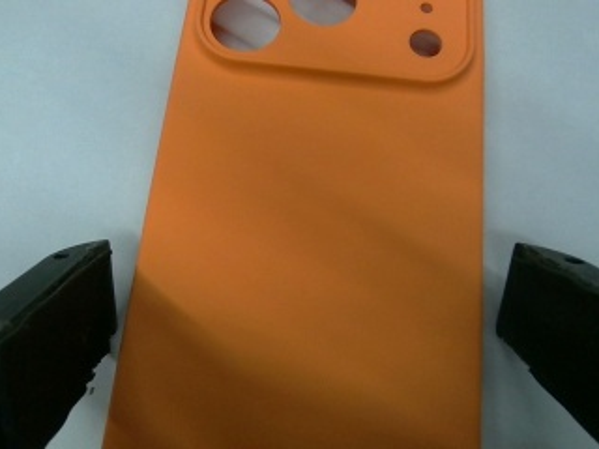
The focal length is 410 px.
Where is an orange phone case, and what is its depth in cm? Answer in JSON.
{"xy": [309, 244], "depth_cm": 8.1}
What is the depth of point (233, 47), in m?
0.104
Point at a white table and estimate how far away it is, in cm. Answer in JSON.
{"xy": [0, 120], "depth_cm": 10.8}
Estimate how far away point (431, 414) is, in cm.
8.2
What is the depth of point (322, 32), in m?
0.100
